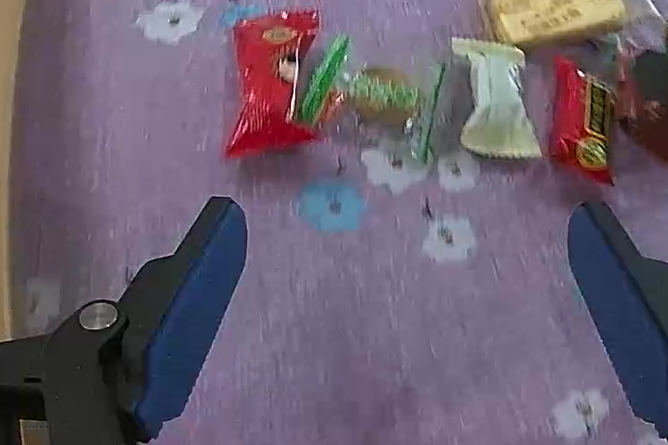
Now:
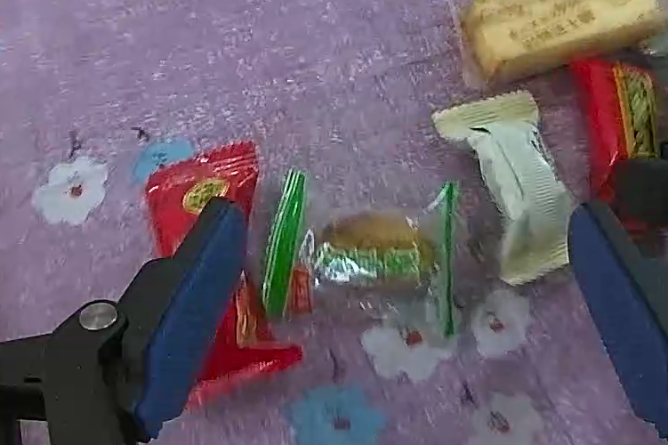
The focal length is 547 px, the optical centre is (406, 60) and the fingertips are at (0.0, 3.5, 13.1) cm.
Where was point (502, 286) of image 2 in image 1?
[464, 149]
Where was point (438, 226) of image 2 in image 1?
[430, 86]
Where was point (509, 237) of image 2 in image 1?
[473, 117]
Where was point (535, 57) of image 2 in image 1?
[537, 41]
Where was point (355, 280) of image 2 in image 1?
[371, 104]
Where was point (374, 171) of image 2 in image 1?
[391, 55]
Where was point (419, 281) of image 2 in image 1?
[412, 115]
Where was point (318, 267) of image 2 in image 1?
[349, 89]
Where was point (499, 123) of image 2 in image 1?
[492, 55]
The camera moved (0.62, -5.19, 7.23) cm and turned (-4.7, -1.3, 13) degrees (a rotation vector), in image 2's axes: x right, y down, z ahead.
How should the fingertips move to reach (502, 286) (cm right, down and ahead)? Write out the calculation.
Match in image 1: (464, 149)
Lens distortion: too large to triangulate
Depth ≈ 14.0 cm
Right of the camera ≈ 2.6 cm
Down from the camera ≈ 6.2 cm
Offset = (right, down, depth) - fingertips = (2.6, 6.2, 14.0) - (0.0, 3.5, 13.1) = (2.6, 2.7, 0.9) cm
Between the fingers? no
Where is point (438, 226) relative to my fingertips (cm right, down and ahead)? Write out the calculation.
Match in image 1: (430, 86)
Lens distortion: small
Without the rotation = (430, 86) rotated by (4.7, 1.3, -13) degrees = (443, 34)
Shift in y = 34 - 226 = -192 px
Pixels from centre = 34 - 60 = -26 px
Depth = (focal length × move down - pixels from centre × move ahead) / shift = (547 × (-5.19) - (-26) × 7.23) / (-192) = (-2838.93 - (-187.98)) / (-192) = -2650.95 / (-192) = 13.8 cm
Right of the camera = (x - centre x) × depth / focal length = (438 - 406) × 13.8 / 547 = 0.8 cm
Down from the camera = (y - centre y) × depth / focal length = (226 - 60) × 13.8 / 547 = 4.2 cm
Offset = (right, down, depth) - fingertips = (0.8, 4.2, 13.8) - (0.0, 3.5, 13.1) = (0.8, 0.7, 0.7) cm
Between the fingers? maybe
